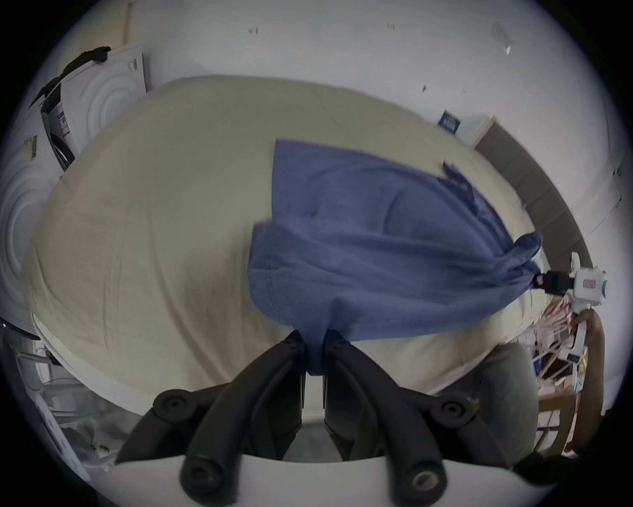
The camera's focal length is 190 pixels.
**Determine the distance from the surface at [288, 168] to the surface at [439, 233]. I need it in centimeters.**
I'd say 25.0 cm.

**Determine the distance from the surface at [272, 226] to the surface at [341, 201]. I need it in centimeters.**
I'd say 9.8 cm.

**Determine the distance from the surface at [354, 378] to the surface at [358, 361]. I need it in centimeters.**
I'd say 1.0 cm.

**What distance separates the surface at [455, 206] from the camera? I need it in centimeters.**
The surface at [455, 206] sits about 30.4 cm away.

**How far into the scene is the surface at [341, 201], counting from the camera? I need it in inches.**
It's about 9.3 in away.

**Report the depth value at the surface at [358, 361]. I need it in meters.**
Approximately 0.072 m.

